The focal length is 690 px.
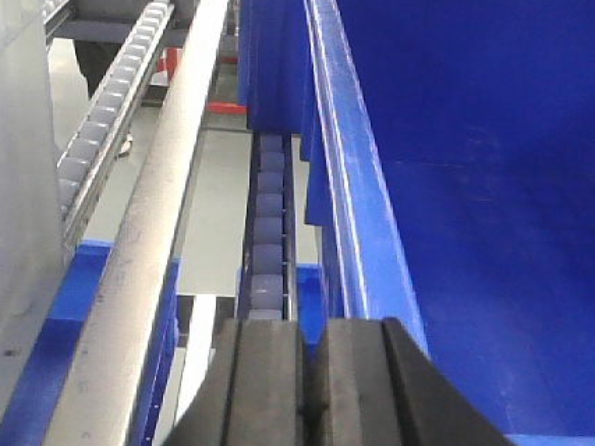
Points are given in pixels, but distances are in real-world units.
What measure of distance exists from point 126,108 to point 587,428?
495 mm

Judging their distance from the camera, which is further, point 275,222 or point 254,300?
point 275,222

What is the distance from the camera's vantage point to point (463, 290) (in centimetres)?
48.3

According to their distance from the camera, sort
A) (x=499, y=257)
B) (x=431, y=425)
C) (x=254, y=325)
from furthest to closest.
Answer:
(x=499, y=257), (x=254, y=325), (x=431, y=425)

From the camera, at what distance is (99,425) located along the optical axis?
0.295 metres

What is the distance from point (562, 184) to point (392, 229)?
0.435 meters

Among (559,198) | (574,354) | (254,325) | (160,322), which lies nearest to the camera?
(254,325)

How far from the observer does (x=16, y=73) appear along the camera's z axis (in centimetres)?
34.6

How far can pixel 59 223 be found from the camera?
46.5 centimetres

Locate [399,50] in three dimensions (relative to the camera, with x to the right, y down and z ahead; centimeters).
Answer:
(8.6, -14.7, 57.9)

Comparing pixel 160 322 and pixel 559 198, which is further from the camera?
pixel 559 198

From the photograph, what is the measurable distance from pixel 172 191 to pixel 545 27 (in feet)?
1.107

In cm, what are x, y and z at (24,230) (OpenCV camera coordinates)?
(-15.5, 0.4, 39.9)

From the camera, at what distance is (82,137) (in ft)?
2.093

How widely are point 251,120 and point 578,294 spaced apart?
352mm

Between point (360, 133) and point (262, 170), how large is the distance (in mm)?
342

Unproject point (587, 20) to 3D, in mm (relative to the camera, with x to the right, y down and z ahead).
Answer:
(239, -168, 562)

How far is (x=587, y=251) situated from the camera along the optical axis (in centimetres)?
53.5

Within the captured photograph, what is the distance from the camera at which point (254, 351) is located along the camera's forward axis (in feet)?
0.337

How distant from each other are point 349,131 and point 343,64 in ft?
0.270

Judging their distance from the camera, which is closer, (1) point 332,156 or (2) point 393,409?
(2) point 393,409

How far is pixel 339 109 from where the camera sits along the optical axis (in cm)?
32.1

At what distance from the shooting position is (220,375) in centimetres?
9.8
